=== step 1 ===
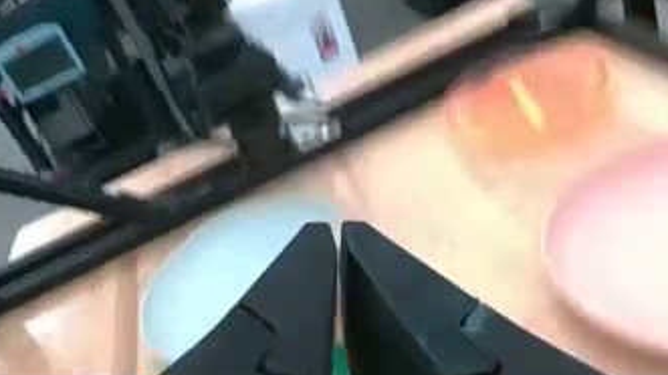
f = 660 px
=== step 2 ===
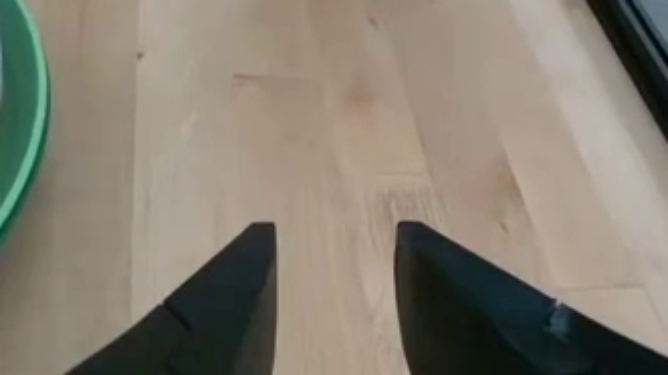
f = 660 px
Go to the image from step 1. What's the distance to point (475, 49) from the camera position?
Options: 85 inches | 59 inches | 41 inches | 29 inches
29 inches
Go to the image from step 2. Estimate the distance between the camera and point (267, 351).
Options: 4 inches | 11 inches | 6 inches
4 inches
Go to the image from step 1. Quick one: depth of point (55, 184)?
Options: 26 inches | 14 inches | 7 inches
26 inches
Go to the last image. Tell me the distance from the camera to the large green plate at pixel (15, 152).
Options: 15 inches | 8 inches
8 inches
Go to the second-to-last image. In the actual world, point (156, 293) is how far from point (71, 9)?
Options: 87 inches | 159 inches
87 inches
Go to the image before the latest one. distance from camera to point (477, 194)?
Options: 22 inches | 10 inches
22 inches
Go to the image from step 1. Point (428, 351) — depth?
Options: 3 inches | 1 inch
3 inches
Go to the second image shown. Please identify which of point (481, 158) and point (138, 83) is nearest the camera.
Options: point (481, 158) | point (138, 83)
point (138, 83)
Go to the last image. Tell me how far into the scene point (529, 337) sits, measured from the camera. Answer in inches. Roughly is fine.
3 inches
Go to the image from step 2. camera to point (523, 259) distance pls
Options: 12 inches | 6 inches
12 inches
